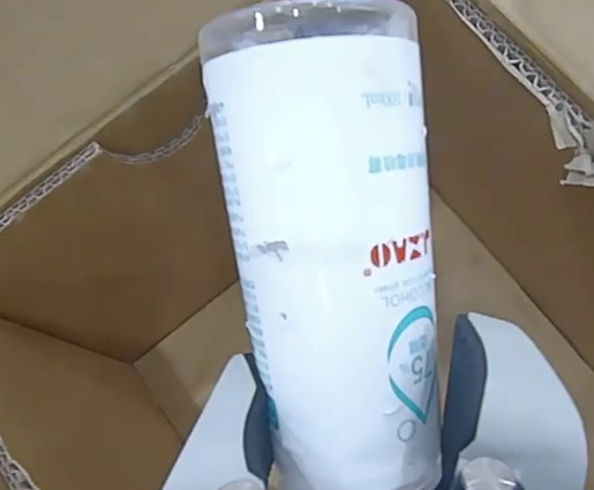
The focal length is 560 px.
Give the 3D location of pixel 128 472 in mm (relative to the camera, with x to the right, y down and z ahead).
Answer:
(-78, 105, 256)

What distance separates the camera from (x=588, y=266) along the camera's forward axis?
0.744 ft

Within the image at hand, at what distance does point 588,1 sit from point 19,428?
25.7 cm

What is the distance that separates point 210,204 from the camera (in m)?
0.286

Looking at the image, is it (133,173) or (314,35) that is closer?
(314,35)

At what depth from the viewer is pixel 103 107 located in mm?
225

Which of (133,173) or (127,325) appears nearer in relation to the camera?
(133,173)

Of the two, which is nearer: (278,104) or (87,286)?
(278,104)

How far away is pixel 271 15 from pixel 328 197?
0.107 ft

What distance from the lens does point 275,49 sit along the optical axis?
0.337ft

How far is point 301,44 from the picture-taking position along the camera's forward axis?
10.1 centimetres

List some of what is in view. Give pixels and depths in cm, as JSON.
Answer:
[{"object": "spray bottle", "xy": [332, 234], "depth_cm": 10.5}]

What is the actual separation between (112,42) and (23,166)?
55 millimetres

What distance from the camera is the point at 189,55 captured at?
0.743 feet

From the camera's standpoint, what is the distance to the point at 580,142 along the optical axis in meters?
0.186

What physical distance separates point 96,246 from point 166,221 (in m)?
0.033

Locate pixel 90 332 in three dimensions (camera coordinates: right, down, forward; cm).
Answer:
(-10.8, 4.8, 30.6)

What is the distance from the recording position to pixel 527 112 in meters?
0.202
